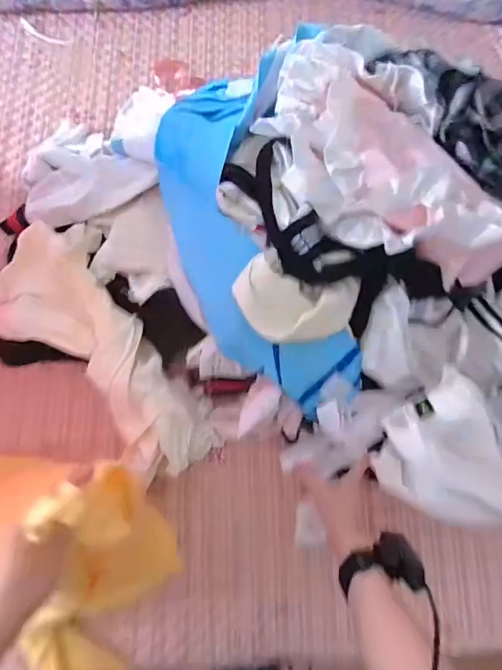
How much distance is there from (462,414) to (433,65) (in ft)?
1.541

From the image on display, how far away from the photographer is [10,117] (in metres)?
0.763

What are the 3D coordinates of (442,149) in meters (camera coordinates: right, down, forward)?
(0.247, -0.239, 0.535)

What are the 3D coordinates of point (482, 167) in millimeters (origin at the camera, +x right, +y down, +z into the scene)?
(299, -215, 536)

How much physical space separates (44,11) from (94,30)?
0.351 feet

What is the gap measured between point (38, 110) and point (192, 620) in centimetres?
92.8

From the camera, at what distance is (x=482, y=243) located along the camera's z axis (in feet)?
1.759

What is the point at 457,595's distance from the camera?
644mm

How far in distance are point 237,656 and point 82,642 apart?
0.735ft

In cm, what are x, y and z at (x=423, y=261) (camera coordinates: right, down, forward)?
(24.3, -10.2, 57.4)

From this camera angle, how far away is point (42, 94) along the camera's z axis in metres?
0.788

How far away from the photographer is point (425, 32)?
93.8 centimetres

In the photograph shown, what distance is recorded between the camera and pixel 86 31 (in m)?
0.840

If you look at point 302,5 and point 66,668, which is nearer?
point 66,668

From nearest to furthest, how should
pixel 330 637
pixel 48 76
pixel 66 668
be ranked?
pixel 66 668 → pixel 330 637 → pixel 48 76

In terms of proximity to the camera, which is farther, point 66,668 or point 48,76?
point 48,76

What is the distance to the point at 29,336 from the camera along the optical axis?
58.1 centimetres

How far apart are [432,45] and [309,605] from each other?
1.168 meters

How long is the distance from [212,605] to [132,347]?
16.03 inches

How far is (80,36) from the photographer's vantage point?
2.742 feet

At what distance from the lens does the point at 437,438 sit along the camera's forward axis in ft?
1.834

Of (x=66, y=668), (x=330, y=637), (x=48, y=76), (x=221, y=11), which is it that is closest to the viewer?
(x=66, y=668)
